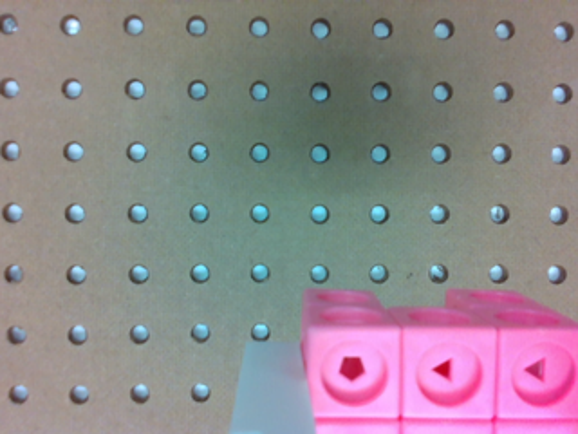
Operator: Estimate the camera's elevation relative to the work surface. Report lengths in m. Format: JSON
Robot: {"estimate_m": 0.224}
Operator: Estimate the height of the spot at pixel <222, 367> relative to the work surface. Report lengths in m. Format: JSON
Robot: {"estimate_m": 0.000}
